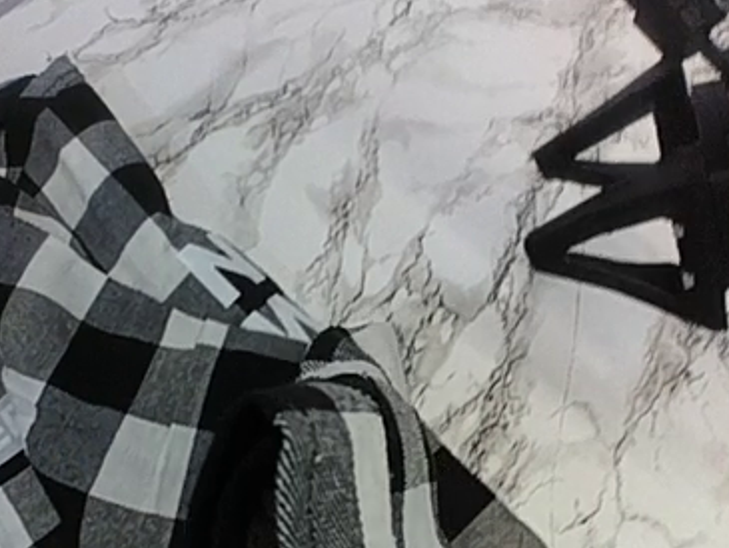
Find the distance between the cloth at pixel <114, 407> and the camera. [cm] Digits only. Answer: 27.6
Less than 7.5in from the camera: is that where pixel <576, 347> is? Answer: No
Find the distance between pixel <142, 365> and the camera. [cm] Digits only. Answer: 29.5
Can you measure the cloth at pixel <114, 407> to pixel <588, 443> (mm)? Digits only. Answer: 237
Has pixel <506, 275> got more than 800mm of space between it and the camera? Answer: No
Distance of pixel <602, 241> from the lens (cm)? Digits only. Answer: 38.3
